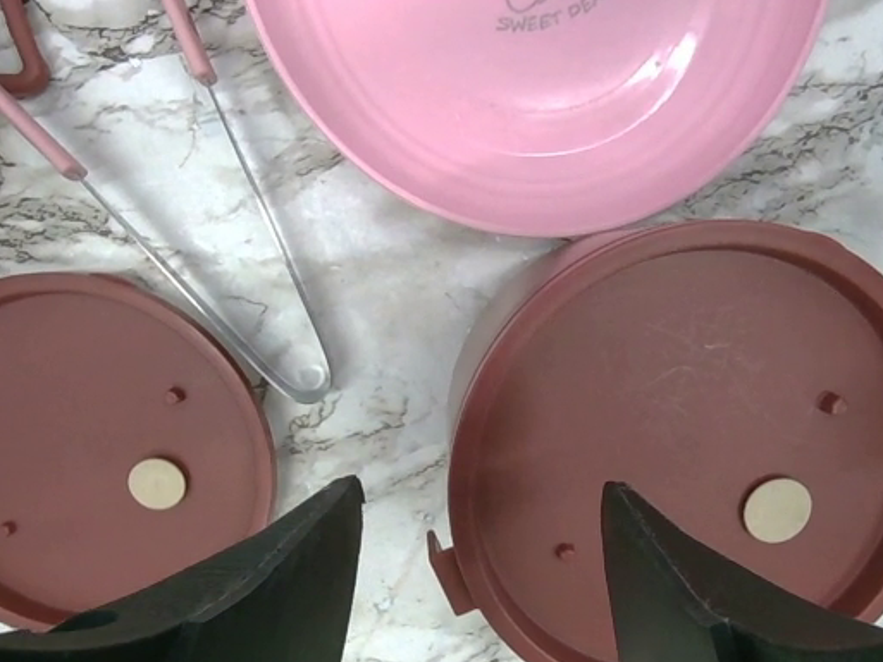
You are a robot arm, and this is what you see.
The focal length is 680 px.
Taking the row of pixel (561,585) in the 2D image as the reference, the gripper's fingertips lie above it.
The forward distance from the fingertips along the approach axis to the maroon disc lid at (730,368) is 0.05 m.
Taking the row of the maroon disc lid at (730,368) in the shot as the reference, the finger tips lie below it.
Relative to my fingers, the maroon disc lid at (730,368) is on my right.
